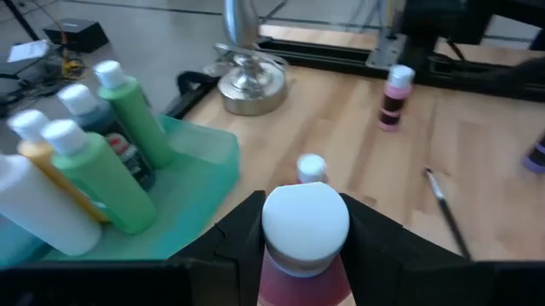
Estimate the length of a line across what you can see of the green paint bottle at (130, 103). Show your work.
Real span ≈ 16.5 cm
Opposite edges: (100, 63), (171, 159)
Apparent span = √((171 − 100)² + (159 − 63)²) = 119 px
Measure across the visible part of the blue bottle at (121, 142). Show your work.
Real span ≈ 16.3 cm
Opposite edges: (66, 87), (154, 174)
Apparent span = √((154 − 66)² + (174 − 87)²) = 124 px
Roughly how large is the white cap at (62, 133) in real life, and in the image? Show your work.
Real span ≈ 3.7 cm
Opposite edges: (51, 122), (79, 150)
Apparent span = √((79 − 51)² + (150 − 122)²) = 40 px
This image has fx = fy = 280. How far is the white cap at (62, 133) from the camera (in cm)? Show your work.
Depth = focal length × real span / apparent span = 280 × 3.7 / 40 = 25.9 cm
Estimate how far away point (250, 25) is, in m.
0.439
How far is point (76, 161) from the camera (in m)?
0.265
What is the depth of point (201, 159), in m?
0.446
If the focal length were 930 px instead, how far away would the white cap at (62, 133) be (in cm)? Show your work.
Depth = focal length × real span / apparent span = 930 × 3.7 / 40 = 86.0 cm
